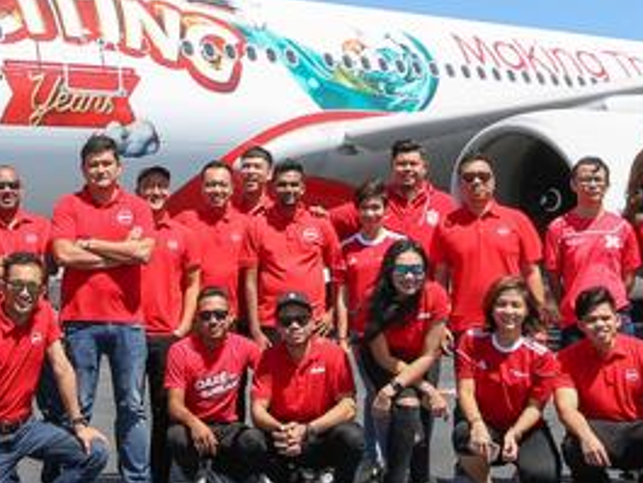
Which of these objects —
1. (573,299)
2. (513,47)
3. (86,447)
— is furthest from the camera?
(513,47)

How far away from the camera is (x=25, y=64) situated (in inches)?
412

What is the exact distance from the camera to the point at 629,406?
5.27 metres

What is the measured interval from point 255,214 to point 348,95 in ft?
23.1

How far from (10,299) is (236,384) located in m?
1.11

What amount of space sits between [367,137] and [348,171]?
0.60 meters

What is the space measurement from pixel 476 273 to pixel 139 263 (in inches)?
64.6

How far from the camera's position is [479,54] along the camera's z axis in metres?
15.0

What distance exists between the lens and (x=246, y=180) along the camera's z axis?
20.6 ft

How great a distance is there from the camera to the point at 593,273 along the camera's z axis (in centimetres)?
575

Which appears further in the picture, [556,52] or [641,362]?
[556,52]

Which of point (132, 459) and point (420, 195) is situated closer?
point (132, 459)

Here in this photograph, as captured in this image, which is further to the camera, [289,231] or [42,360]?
[289,231]

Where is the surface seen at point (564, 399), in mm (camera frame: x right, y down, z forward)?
(1006, 656, 5114)

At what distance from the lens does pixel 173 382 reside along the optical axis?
525 centimetres

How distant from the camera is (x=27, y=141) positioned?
34.4 ft

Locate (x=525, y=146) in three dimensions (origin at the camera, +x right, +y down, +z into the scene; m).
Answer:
(1.88, -0.88, 11.27)

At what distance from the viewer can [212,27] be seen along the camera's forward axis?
1228cm

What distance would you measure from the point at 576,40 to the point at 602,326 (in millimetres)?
12452

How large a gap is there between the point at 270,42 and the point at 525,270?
7.24 m

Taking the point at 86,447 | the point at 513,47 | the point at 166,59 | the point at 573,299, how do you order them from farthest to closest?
the point at 513,47
the point at 166,59
the point at 573,299
the point at 86,447

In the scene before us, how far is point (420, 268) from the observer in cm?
531

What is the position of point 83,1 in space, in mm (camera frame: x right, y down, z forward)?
(-2284, -2311, 11308)
